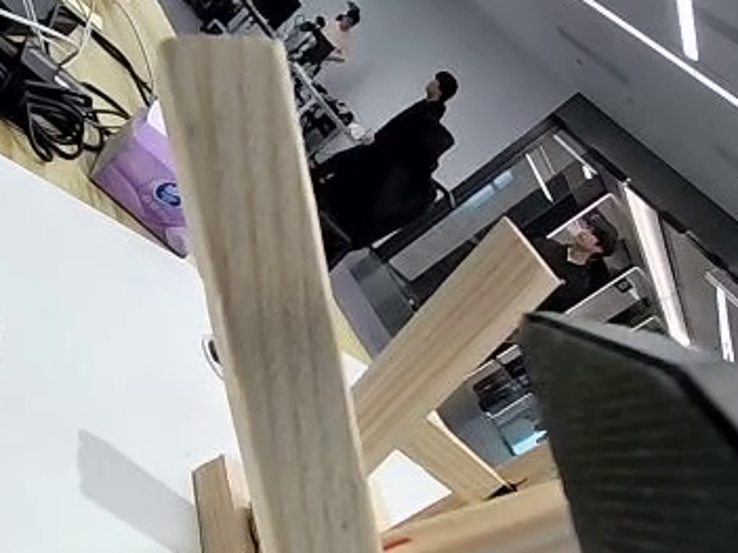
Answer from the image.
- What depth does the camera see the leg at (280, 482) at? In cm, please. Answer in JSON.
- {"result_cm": 8.6}
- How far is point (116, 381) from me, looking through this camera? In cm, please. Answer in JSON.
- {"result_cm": 39.2}
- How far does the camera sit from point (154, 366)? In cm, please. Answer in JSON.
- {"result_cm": 44.5}
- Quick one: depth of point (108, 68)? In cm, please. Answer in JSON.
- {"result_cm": 89.1}
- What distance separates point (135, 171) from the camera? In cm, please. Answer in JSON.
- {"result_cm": 57.3}
